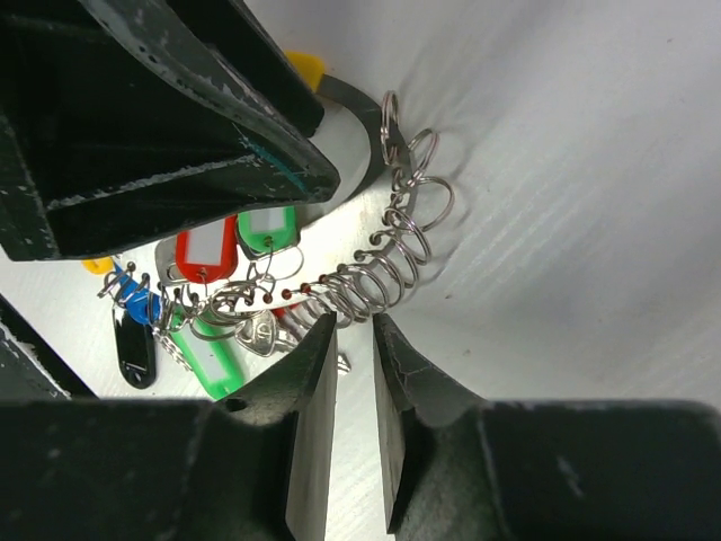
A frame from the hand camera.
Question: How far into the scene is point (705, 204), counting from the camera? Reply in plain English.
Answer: The camera is 12.0 cm from point (705, 204).

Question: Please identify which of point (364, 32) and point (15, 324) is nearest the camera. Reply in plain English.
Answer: Going with point (364, 32).

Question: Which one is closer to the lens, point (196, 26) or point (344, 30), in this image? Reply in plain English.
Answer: The nearer one is point (196, 26).

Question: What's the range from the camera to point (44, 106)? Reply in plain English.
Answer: Point (44, 106) sits about 8.4 cm away.

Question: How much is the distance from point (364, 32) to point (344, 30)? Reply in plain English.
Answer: It comes to 0.7 cm.

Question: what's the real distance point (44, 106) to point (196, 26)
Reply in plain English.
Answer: Somewhere around 4.5 cm.

